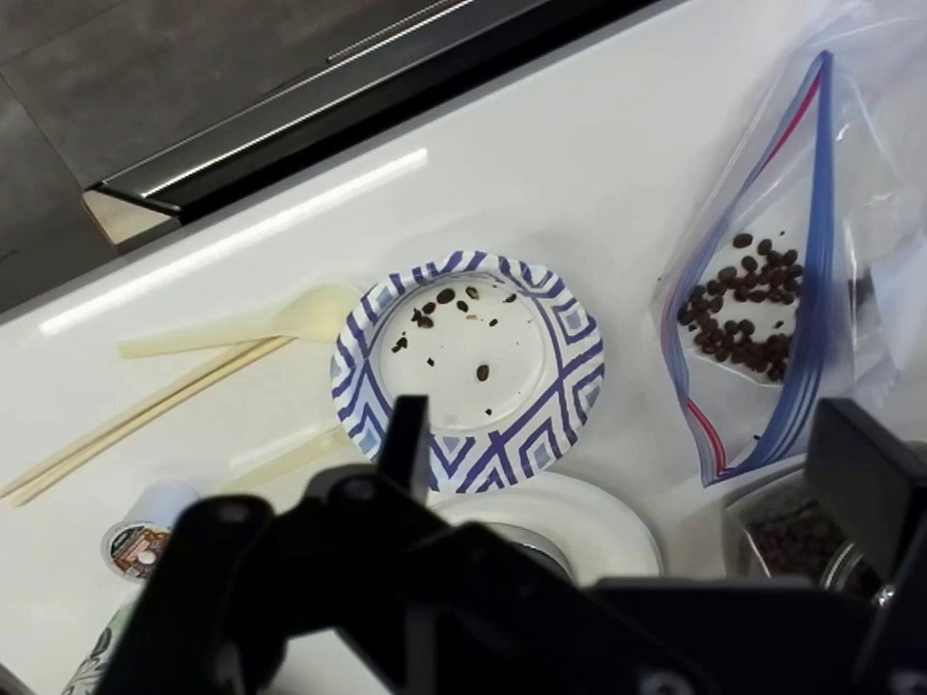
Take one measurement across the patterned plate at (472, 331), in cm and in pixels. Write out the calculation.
Actual size ≈ 14.5 cm
Edge pixels: (351, 312), (583, 423)
Size in the image = √((583 - 351)² + (423 - 312)²) = 257 px
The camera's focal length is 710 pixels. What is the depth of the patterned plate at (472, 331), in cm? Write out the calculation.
Depth = focal length × actual size / size in the image = 710 × 14.5 / 257 = 40.1 cm
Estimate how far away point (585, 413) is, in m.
0.403
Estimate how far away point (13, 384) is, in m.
0.405
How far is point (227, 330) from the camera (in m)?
0.398
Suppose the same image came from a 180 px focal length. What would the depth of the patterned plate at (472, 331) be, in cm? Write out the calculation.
Depth = focal length × actual size / size in the image = 180 × 14.5 / 257 = 10.2 cm
